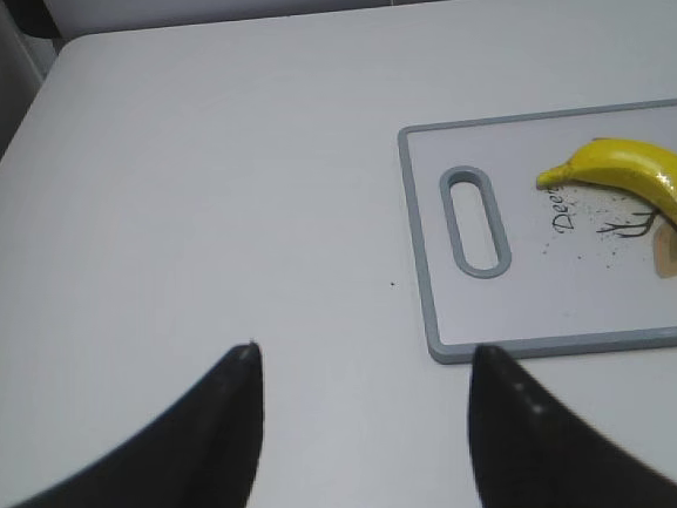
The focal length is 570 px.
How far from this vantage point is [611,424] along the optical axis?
1.092ft

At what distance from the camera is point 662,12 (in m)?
0.578

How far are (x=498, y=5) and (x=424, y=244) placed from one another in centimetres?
35.1

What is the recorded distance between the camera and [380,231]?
0.443 meters

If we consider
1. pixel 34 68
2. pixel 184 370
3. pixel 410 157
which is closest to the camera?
pixel 184 370

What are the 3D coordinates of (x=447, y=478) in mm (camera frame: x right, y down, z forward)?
(61, 125, 325)

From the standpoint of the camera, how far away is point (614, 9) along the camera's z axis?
591 mm

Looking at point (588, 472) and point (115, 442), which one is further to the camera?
point (115, 442)

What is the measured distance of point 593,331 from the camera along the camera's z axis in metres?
0.364

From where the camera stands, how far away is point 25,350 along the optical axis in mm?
415

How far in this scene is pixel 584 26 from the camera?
57.9 cm

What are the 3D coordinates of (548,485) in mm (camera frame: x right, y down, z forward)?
(27, 30, 76)

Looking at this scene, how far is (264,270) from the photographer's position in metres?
0.433

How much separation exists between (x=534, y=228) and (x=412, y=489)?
0.206 meters

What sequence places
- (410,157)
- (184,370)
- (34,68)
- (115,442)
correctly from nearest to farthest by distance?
(115,442)
(184,370)
(410,157)
(34,68)

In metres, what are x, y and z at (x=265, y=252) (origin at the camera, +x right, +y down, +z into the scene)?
(-0.056, -0.001, 0.444)

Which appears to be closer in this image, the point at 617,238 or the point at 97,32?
the point at 617,238

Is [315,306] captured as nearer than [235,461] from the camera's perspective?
No

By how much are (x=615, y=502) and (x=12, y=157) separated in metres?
0.611

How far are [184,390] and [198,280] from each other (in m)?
0.087

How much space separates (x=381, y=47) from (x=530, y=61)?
15.2 centimetres

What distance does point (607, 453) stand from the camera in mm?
79

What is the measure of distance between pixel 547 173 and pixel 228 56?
0.370m
